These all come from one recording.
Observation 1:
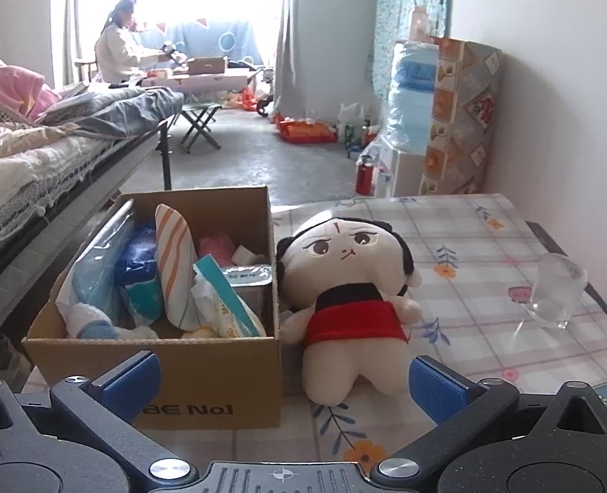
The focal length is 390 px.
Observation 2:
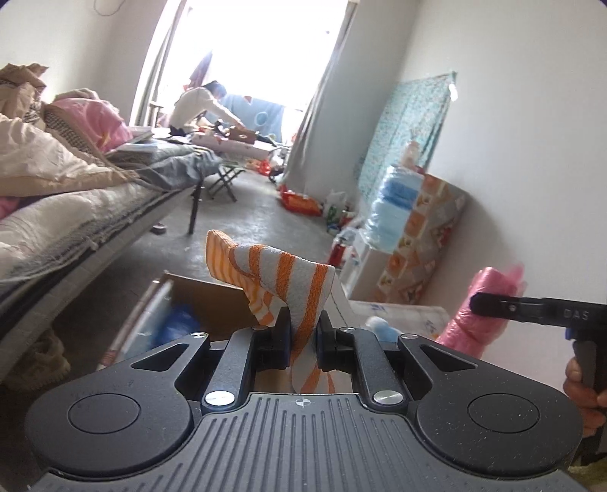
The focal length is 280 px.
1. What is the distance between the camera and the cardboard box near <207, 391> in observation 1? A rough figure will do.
279 mm
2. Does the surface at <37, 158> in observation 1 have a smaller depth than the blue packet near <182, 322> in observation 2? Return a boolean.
false
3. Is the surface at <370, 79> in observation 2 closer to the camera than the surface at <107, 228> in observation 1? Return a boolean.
false
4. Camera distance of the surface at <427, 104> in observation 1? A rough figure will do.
1194 mm
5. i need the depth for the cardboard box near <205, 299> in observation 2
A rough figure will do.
440 mm
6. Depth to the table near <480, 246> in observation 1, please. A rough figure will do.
596 mm
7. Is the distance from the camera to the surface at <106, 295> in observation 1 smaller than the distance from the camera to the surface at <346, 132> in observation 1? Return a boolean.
true
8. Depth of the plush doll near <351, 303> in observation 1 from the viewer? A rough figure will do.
342 mm
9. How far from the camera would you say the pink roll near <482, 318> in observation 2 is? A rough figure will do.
203 mm
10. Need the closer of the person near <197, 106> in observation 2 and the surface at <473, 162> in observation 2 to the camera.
the surface at <473, 162> in observation 2
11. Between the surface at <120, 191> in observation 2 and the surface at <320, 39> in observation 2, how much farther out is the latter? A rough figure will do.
2398 mm
